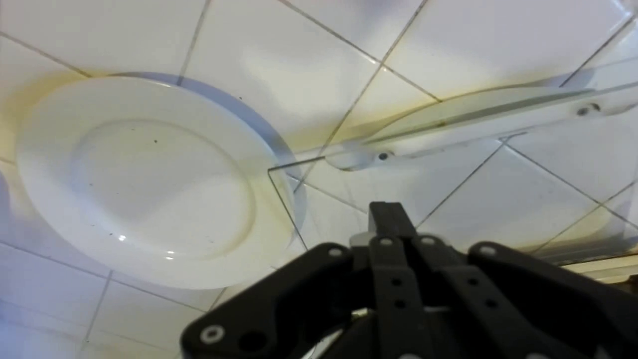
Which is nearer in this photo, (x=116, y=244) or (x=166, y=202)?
(x=166, y=202)

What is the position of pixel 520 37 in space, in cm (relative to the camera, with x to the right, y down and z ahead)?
(12.3, -8.9, 22.6)

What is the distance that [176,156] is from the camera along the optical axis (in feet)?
0.913

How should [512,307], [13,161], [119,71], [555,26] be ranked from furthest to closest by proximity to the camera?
1. [13,161]
2. [119,71]
3. [555,26]
4. [512,307]

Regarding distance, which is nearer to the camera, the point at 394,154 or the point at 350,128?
the point at 394,154

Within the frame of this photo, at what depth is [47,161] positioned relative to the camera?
0.899 feet

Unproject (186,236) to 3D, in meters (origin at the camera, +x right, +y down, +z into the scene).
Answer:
(-0.120, 0.049, 0.326)

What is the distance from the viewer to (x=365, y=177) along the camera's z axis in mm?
294

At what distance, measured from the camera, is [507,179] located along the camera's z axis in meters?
0.291

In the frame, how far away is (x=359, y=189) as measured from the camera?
0.990ft

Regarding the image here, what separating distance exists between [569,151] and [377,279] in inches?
9.78

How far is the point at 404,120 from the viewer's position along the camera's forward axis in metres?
0.258

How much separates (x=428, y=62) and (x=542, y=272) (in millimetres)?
166

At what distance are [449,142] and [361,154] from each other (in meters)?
0.065

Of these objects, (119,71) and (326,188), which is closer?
(119,71)

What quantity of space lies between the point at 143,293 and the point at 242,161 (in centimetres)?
23.4

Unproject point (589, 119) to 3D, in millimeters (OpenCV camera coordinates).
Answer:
(189, -44, 258)

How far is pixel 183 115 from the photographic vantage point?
0.249 meters

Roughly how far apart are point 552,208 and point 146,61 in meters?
0.332

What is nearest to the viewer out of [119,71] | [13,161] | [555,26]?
[555,26]

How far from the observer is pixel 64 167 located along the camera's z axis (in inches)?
11.02

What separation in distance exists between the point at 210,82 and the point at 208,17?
0.043 meters

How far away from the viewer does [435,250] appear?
12.2cm
